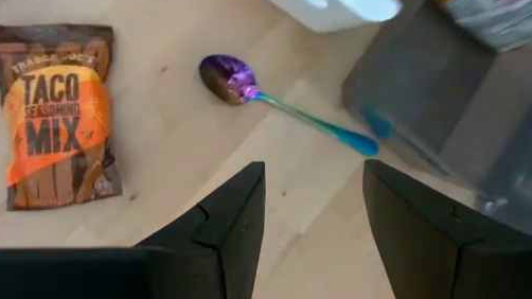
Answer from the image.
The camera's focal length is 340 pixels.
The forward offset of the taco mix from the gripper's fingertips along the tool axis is 109mm.
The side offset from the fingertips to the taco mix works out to 155mm to the left.
